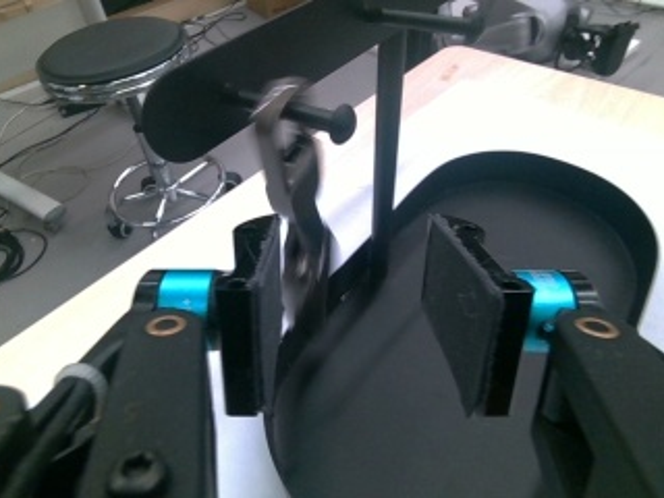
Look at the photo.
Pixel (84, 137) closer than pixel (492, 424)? no
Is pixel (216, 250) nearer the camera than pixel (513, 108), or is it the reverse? The nearer one is pixel (216, 250).
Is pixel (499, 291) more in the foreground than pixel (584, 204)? yes
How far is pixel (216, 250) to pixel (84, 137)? Best guess: 1.600 m.
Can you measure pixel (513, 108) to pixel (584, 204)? ~0.167 m
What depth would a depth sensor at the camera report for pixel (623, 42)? About 1.712 m from the camera.
